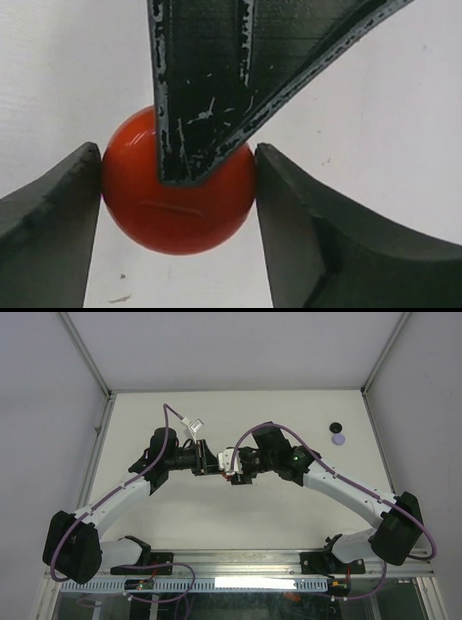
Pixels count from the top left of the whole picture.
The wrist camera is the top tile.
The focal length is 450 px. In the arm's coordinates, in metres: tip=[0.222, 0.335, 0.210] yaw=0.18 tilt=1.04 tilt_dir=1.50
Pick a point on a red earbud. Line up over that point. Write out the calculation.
Red earbud: at (179, 211)
Where the gripper would land: (179, 153)
Offset right in the picture: about -0.005 m
Offset up in the picture: about -0.017 m
Picture right, in the arm's axes = (cos(yaw), sin(yaw)) = (cos(0.18), sin(0.18)) = (0.984, 0.179)
Picture up, in the arm's axes = (-sin(yaw), cos(yaw)) = (-0.179, 0.984)
Move = offset right * picture right + offset up * picture up = -0.005 * (0.984, 0.179) + (-0.017) * (-0.179, 0.984) = (-0.002, -0.018) m
Goal = tip + move = (0.222, 0.335) + (-0.002, -0.018) = (0.220, 0.317) m
Distance to move = sqrt((-0.002)^2 + (-0.018)^2) = 0.018 m
Lined up already (within 0.02 m)? 0.018 < 0.02, so yes
